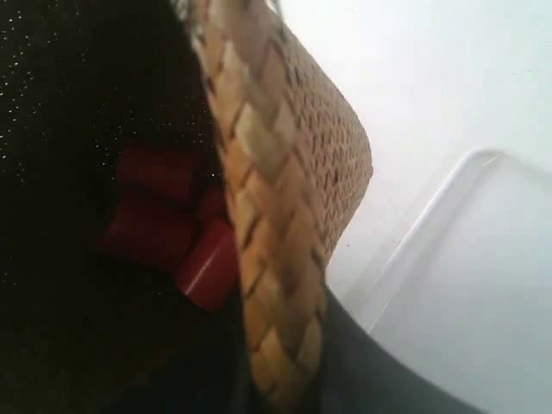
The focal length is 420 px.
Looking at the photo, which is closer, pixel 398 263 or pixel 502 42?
pixel 398 263

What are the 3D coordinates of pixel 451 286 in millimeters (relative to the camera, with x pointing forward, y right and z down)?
(349, 144, 80)

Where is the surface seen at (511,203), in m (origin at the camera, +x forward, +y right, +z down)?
(0.377, 0.208, 0.013)

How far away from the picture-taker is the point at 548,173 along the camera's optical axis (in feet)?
1.266

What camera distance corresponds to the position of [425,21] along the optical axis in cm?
48.2

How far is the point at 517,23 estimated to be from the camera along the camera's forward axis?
0.468m

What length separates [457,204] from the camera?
1.248 feet

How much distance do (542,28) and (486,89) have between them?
10.9 centimetres

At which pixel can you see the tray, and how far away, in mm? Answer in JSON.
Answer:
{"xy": [483, 285], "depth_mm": 348}

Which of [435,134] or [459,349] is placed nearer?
[459,349]

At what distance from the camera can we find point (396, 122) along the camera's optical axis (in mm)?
426

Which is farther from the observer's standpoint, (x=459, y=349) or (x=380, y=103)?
(x=380, y=103)

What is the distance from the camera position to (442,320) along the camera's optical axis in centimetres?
33.8

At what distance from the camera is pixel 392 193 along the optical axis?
1.285 ft

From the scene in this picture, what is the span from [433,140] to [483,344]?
0.612 ft

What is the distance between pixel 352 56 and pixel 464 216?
211mm

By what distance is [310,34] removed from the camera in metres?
0.490

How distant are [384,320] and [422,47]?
0.973 feet
